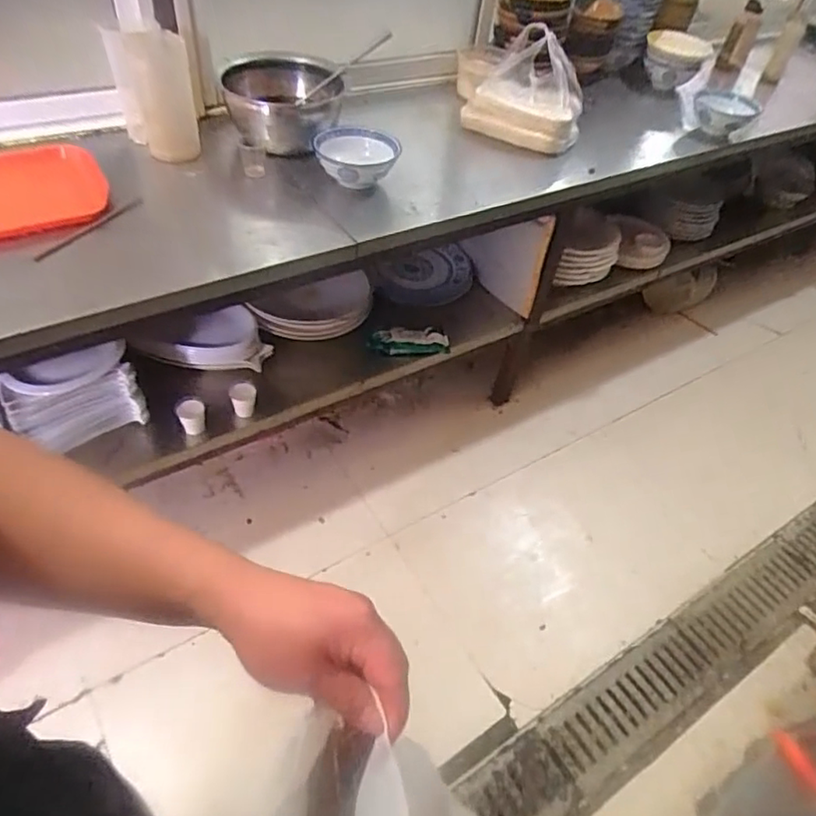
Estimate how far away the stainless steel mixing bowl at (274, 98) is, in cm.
130.9
